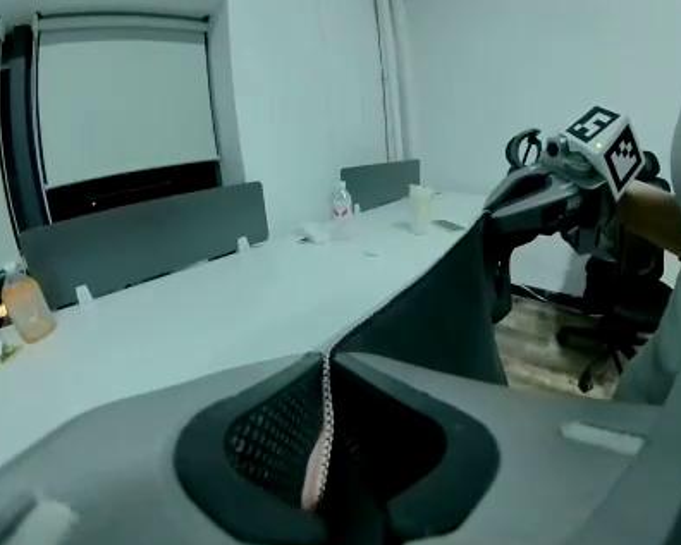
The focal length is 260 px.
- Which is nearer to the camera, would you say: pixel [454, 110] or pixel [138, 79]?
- Pixel [138, 79].
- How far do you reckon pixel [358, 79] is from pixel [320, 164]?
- About 60.7 centimetres.
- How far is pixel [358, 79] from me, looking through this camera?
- About 122.8 centimetres.
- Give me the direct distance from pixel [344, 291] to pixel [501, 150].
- About 149.0 centimetres.
